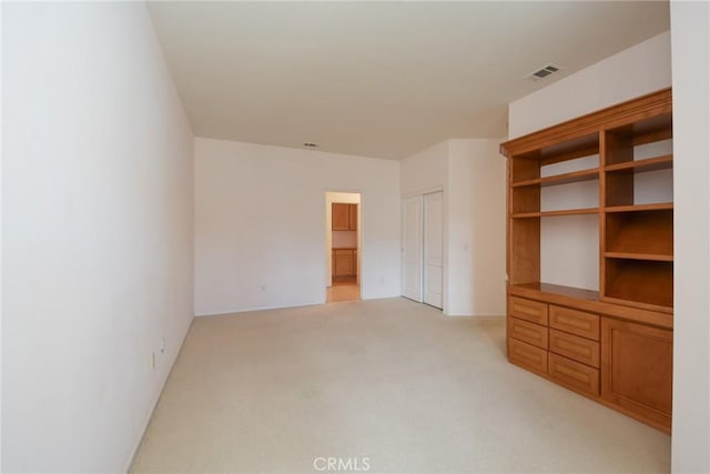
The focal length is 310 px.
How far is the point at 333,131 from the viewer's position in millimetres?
4375

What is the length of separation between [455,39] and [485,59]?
1.38 feet

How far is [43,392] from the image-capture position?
3.04 ft

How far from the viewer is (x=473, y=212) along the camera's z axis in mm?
4742

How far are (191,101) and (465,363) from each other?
3.93 metres

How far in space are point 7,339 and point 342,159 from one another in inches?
204

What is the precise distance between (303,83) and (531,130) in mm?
2328

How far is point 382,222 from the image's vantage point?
6016 millimetres

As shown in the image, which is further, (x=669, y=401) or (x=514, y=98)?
(x=514, y=98)

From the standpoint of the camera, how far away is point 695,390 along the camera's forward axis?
4.86 feet

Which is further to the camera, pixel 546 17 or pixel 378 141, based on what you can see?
pixel 378 141

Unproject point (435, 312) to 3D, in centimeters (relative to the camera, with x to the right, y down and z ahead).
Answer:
(126, 118, 490)

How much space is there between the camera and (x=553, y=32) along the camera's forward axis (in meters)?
2.26

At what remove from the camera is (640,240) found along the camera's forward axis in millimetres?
2299

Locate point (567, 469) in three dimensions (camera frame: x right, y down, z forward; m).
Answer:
(1.13, 1.23, 1.67)

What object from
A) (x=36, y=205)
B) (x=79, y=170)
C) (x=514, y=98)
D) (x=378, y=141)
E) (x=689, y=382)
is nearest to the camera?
(x=36, y=205)

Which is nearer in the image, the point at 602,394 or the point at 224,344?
the point at 602,394

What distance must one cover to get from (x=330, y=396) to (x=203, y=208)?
3558mm

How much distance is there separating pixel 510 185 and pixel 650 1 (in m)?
1.51

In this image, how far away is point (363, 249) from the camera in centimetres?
588

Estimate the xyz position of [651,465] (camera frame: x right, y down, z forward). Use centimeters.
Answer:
(160, 123, 169)

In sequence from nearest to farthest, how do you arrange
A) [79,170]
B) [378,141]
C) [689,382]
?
[79,170], [689,382], [378,141]

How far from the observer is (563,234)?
3035mm
